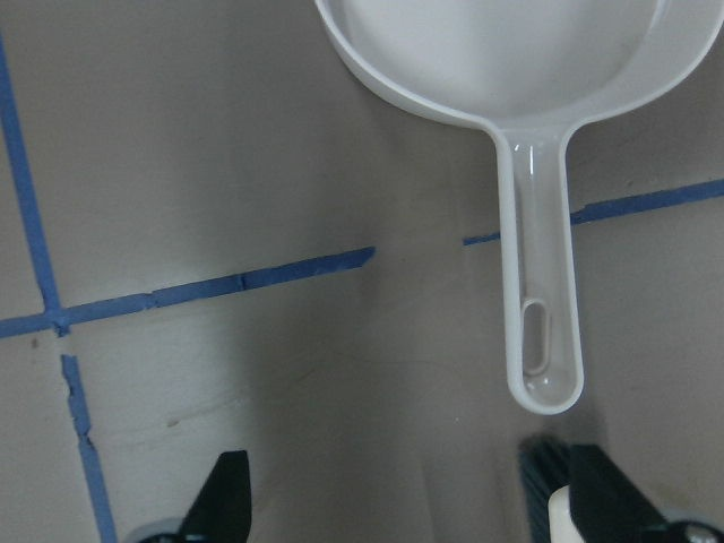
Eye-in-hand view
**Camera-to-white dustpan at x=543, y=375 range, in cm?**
22.9 centimetres or so.

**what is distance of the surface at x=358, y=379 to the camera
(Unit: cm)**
About 31.3 centimetres.

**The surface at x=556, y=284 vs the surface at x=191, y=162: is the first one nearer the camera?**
Yes

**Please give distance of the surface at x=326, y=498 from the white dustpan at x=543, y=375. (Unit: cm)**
About 16.3 centimetres.

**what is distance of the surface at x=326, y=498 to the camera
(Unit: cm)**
I'd say 31.8 centimetres.

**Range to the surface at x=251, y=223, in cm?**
It's 30.2 centimetres away.

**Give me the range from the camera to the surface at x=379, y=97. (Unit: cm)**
About 30.1 centimetres from the camera.

